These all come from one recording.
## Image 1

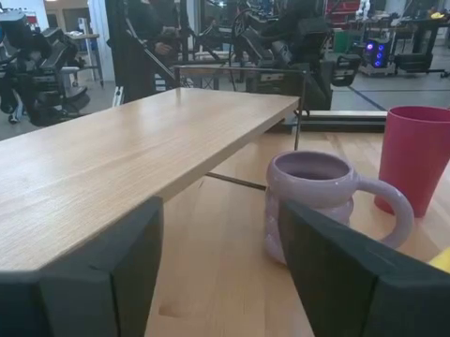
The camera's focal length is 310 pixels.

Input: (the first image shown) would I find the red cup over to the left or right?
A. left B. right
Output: B. right
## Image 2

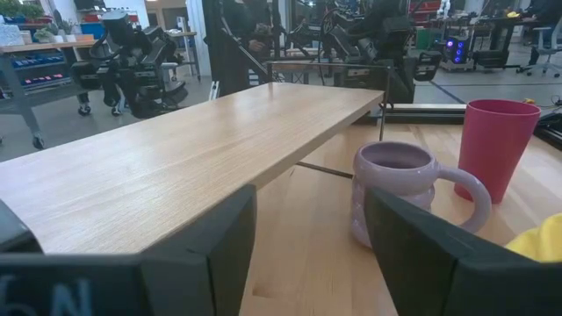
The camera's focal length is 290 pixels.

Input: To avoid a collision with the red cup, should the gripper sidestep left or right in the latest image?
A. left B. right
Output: A. left
